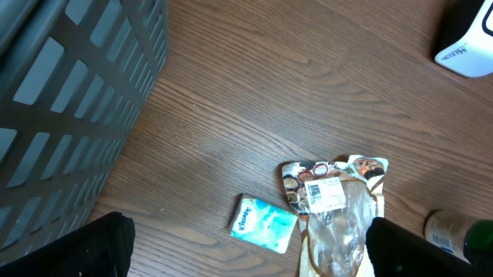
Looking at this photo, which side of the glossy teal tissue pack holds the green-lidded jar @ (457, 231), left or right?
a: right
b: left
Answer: a
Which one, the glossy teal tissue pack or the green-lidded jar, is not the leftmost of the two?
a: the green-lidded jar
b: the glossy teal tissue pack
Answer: a
